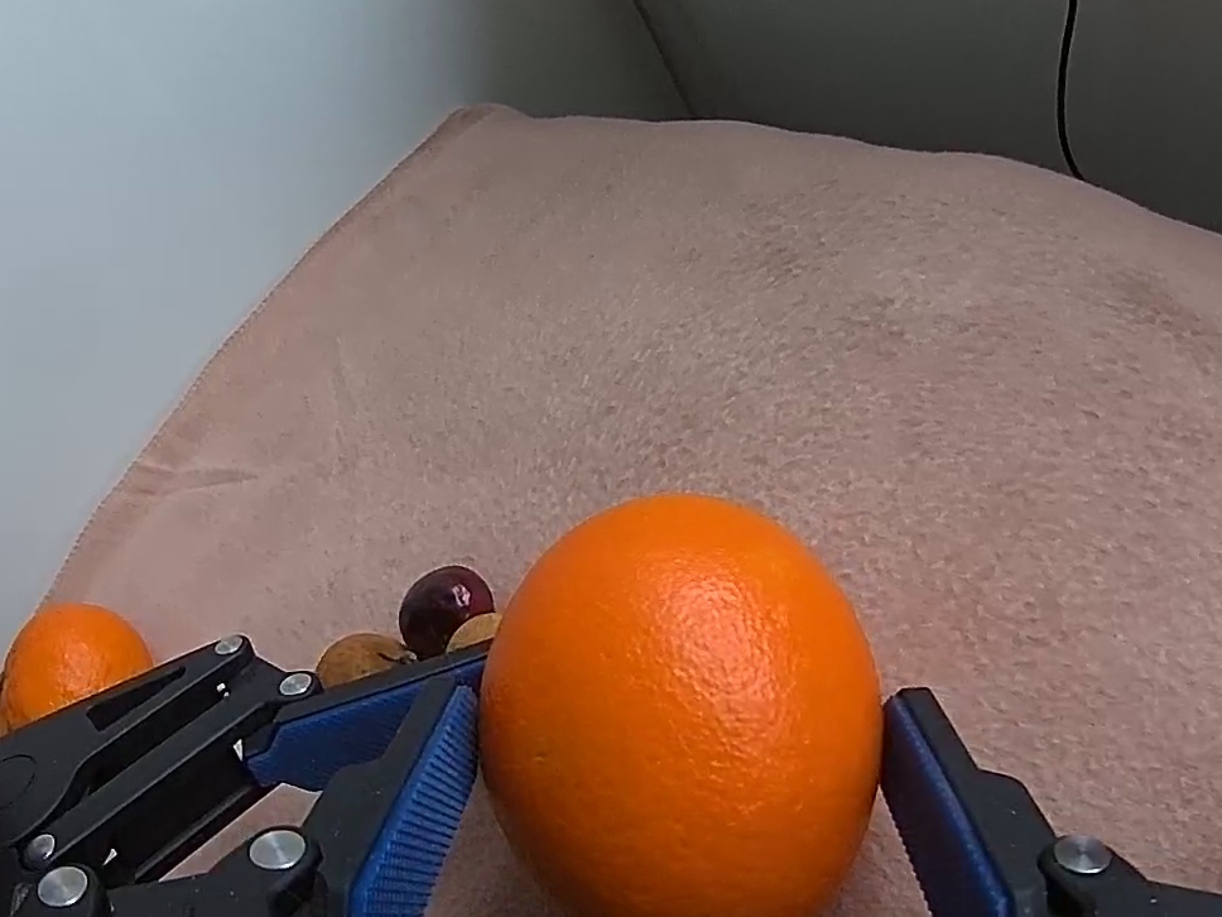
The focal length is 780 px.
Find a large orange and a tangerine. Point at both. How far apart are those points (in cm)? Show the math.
Large orange: at (681, 691), depth ≈ 9.4 cm
Tangerine: at (71, 651), depth ≈ 19.5 cm
Offset in the image plane ≈ 19.9 cm
Depth offset = 19.5 − 9.4 = 10.1 cm
Straight-line distance = √(offset in the image plane² + depth offset²) = √(19.9² + 10.1²) = 22.3 cm
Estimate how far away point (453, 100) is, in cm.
35.6
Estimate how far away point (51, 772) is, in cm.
10.8
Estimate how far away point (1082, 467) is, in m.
0.144
